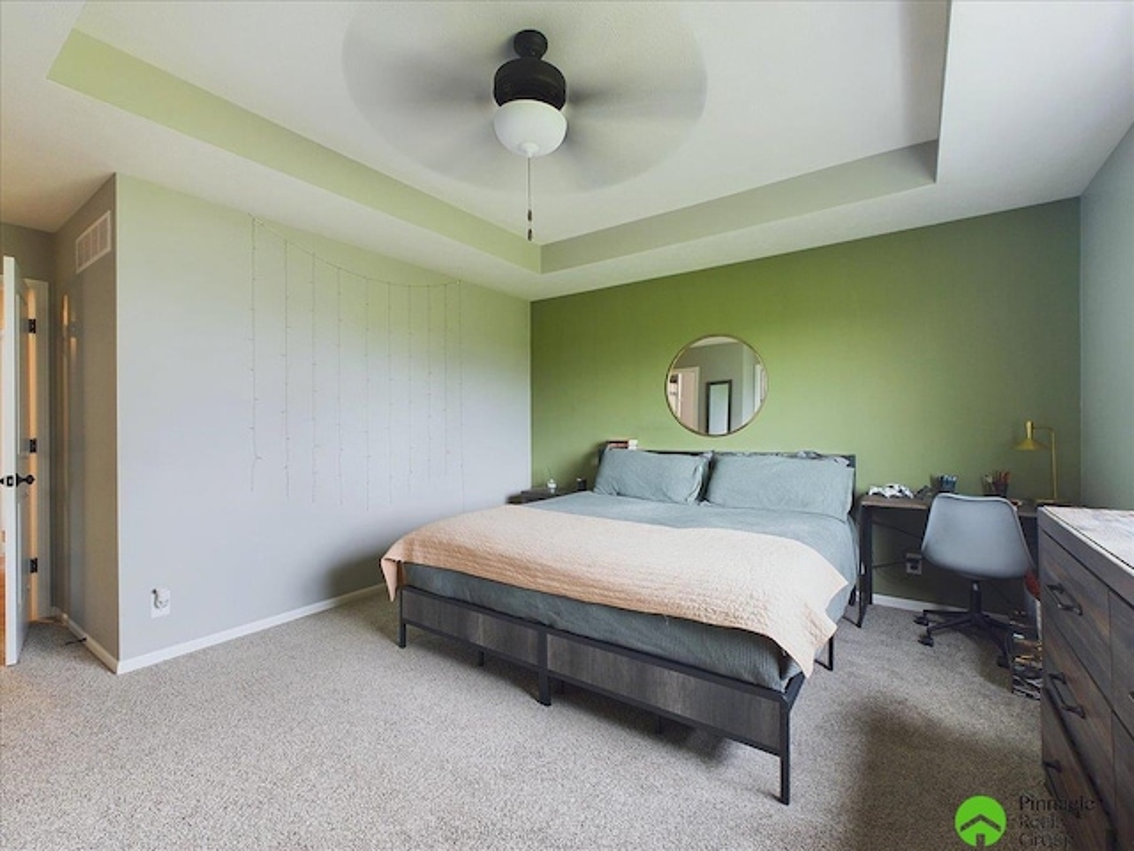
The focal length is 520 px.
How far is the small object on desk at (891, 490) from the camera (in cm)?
335.8
